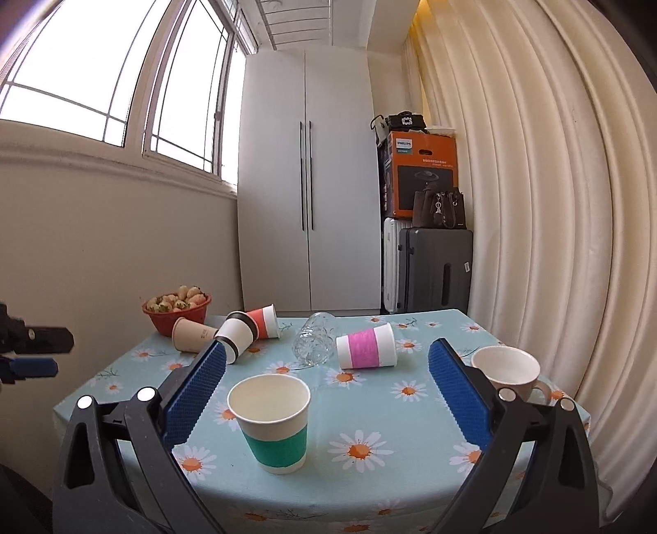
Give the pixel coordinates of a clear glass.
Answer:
(314, 339)

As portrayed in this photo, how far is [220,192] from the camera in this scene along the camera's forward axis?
1.457m

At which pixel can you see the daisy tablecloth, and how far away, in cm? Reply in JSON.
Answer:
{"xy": [370, 485], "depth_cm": 17.5}

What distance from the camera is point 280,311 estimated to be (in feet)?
6.029

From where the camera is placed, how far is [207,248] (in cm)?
134.3

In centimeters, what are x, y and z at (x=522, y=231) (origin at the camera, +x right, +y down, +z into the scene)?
(83.8, -17.6, 81.6)

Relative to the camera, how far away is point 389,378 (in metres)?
0.366

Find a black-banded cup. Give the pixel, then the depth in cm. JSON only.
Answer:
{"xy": [233, 335], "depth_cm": 42.3}

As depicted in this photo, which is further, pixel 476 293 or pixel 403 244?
pixel 403 244

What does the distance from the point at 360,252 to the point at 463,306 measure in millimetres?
792

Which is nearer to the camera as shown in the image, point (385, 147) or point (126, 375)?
point (126, 375)

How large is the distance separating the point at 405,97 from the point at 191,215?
181.7 cm

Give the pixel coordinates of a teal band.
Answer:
[276,449]

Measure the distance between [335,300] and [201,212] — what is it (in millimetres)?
1087

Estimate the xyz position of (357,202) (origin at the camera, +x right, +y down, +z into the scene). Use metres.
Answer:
(0.225, -0.483, 1.681)

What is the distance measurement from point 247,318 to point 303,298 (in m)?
1.341

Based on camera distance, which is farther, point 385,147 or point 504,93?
point 385,147

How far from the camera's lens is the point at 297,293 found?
1.810m

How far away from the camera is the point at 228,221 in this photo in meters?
1.630

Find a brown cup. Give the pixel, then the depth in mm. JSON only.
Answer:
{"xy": [191, 335], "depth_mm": 425}

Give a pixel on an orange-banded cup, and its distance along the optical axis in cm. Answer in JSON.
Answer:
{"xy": [263, 321], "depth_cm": 50.0}

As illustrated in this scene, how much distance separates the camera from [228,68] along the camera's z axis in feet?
4.332

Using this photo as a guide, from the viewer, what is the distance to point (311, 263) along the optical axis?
1.765m
